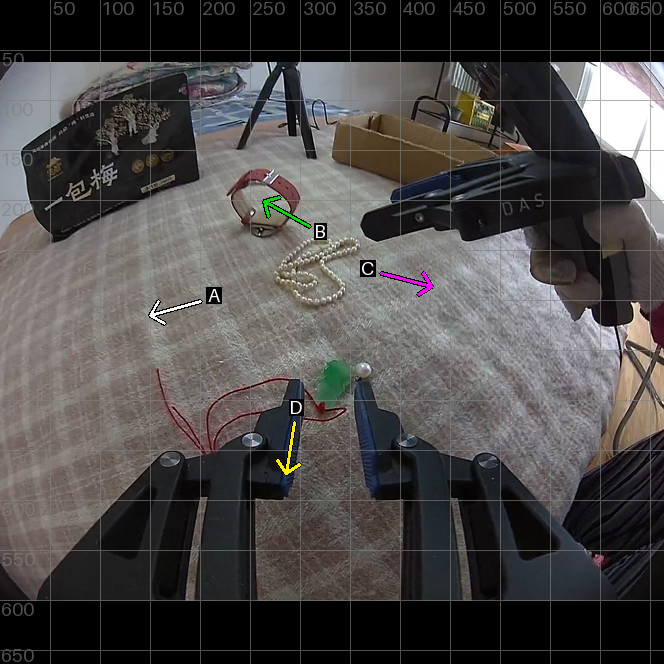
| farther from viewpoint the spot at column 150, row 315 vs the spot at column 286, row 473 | spot at column 150, row 315 |
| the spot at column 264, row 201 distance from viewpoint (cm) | 25.0 |
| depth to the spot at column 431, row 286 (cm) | 20.8 |
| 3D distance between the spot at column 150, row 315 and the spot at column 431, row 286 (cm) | 21.7 |
